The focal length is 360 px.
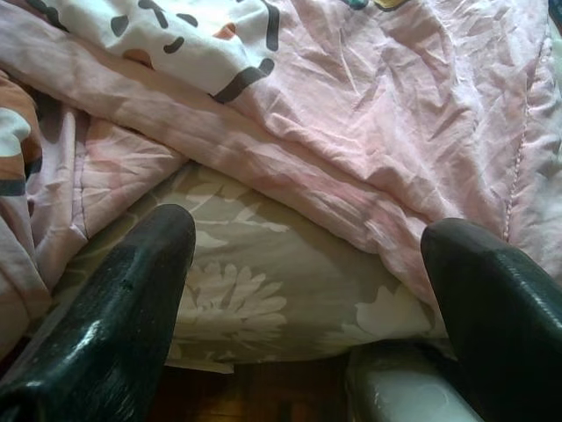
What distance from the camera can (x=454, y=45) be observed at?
0.28 m

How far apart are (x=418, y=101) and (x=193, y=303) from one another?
9.20 inches

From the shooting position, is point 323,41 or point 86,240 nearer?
point 86,240

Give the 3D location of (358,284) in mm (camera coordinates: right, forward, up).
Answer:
(56, 255, -54)

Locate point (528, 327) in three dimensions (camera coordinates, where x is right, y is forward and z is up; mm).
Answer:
(43, 60, -20)

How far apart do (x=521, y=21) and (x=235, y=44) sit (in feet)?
0.73

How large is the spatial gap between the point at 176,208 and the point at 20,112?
0.744 feet

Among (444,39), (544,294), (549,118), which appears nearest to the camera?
(544,294)

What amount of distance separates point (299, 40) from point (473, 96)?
0.14 metres

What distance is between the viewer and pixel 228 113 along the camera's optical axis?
0.841 feet

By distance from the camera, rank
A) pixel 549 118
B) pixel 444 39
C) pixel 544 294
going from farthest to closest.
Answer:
pixel 444 39 > pixel 549 118 > pixel 544 294

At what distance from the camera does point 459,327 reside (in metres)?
0.08

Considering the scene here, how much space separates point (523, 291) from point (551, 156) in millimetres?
231

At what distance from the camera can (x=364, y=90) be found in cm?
27.9

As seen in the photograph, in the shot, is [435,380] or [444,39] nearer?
[435,380]

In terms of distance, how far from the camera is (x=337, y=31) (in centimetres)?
28.9

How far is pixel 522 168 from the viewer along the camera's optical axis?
0.764ft

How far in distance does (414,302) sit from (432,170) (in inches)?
3.70

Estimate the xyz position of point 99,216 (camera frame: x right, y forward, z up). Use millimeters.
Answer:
(-131, 252, -5)

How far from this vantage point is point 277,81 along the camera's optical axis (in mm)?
265

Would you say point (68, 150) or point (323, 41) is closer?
point (68, 150)

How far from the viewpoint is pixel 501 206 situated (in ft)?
0.76

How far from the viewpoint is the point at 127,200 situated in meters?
0.26
